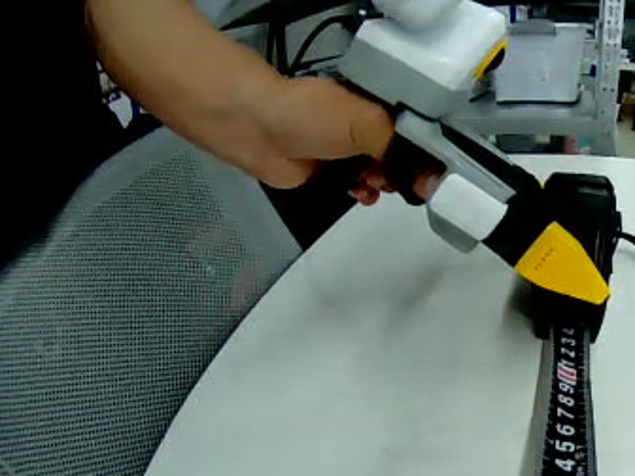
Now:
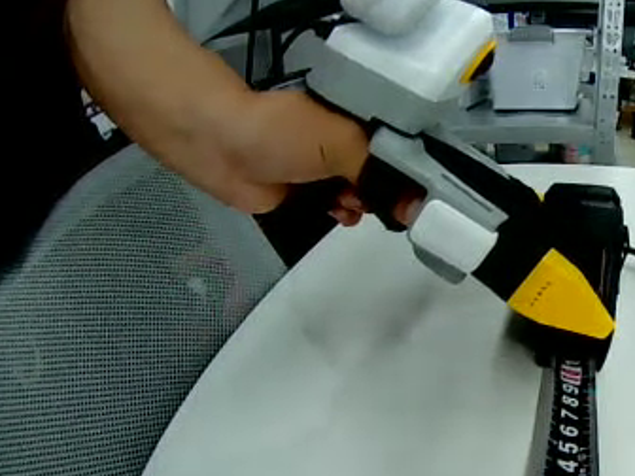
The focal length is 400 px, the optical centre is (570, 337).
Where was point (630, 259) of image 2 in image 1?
[622, 243]
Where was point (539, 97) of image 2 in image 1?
[541, 89]
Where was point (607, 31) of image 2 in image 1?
[608, 26]
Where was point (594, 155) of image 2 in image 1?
[594, 146]
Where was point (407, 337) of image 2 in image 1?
[419, 309]
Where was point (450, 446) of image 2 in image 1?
[460, 402]
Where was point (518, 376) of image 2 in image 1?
[522, 342]
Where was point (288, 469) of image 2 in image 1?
[308, 426]
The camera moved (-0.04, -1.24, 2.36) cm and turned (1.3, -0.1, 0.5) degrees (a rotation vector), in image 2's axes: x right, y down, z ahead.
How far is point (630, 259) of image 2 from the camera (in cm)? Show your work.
Match in image 1: (622, 243)
Lens distortion: small
Without the rotation = (622, 243) rotated by (-1.3, 0.1, -0.5) degrees = (622, 252)
Shift in x = 622 − 630 = -8 px, too small to triangulate
Depth ≈ 31.1 cm
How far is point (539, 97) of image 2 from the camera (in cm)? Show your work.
Match in image 1: (541, 89)
Lens distortion: too large to triangulate
Depth ≈ 98.8 cm
